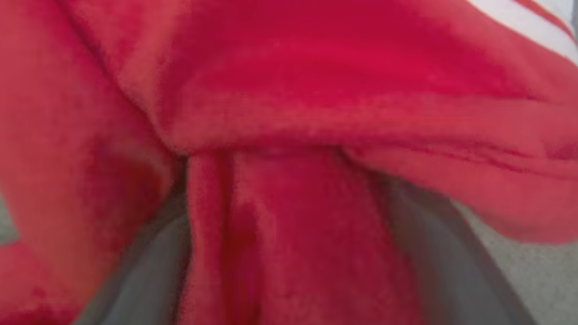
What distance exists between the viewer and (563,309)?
113 millimetres

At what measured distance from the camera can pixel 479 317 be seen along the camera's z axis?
6.1cm

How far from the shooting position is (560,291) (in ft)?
0.370

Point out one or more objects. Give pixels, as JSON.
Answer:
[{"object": "garment", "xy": [292, 36]}]

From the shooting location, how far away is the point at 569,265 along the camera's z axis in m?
0.114
